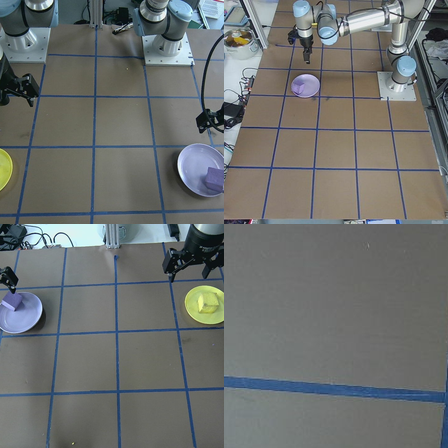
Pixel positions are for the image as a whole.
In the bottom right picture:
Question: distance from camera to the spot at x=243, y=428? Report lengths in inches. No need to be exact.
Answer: I'd say 18 in.

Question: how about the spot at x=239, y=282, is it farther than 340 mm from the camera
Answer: yep

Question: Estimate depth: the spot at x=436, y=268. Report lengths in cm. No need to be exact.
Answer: Approximately 43 cm.

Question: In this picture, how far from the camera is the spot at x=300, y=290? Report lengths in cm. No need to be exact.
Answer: Looks like 44 cm.

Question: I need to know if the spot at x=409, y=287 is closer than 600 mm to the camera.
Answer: yep

